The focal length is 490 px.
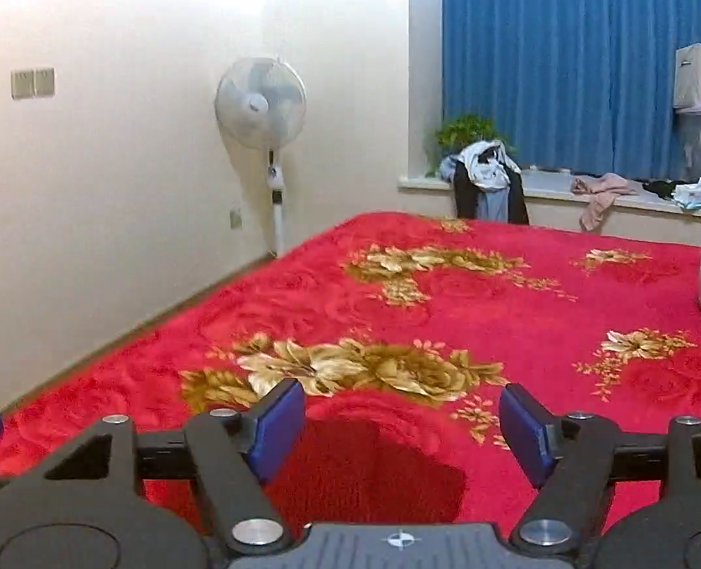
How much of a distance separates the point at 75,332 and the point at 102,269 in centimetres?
25.6

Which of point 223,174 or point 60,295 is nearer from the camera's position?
point 60,295

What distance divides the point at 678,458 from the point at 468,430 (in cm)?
58.5

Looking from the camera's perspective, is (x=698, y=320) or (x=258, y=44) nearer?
(x=698, y=320)

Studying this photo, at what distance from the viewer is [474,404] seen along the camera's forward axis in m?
0.677

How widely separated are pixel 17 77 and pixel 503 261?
1590 millimetres

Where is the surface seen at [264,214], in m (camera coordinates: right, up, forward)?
(-0.445, 0.356, 2.459)

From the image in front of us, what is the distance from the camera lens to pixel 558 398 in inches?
26.61

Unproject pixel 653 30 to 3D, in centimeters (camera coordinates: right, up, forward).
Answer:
(157.9, 136.7, 197.0)

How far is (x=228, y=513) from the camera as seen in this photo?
0.063 m

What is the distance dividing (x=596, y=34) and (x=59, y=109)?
8.326 feet

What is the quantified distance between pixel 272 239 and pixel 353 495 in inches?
84.78

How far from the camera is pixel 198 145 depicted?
204.3 cm

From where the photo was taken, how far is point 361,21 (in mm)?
2026

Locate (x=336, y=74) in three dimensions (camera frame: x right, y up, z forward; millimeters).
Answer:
(-82, 982, 2142)

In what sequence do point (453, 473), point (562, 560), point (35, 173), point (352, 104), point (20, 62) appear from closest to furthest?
point (562, 560), point (453, 473), point (20, 62), point (35, 173), point (352, 104)

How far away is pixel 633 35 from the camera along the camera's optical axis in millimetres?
2035

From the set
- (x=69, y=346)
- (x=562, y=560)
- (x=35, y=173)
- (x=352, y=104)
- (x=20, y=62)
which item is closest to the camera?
(x=562, y=560)

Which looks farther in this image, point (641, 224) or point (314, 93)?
point (314, 93)

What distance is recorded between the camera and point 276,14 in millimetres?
2151

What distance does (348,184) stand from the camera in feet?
7.567

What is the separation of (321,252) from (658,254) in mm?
1041

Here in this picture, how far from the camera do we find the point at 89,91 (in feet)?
4.766
